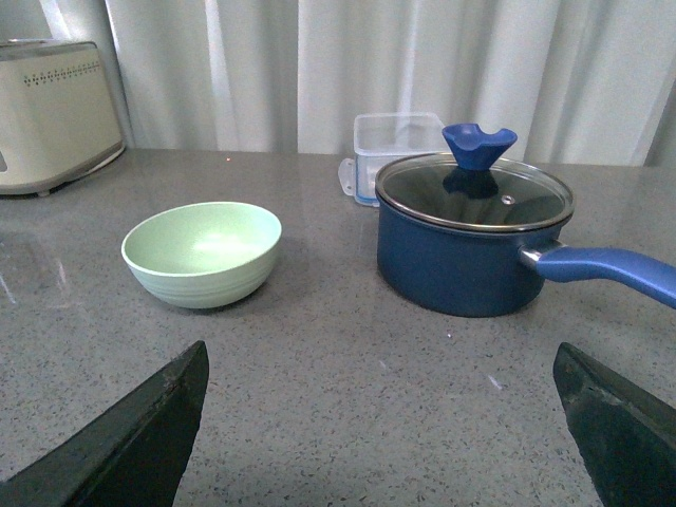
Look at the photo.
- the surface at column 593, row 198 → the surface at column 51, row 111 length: 75.4 cm
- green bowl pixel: column 202, row 254
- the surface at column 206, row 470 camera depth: 23.7 cm
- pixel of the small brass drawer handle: Not in this picture
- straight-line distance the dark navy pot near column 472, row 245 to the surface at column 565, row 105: 52.0 cm
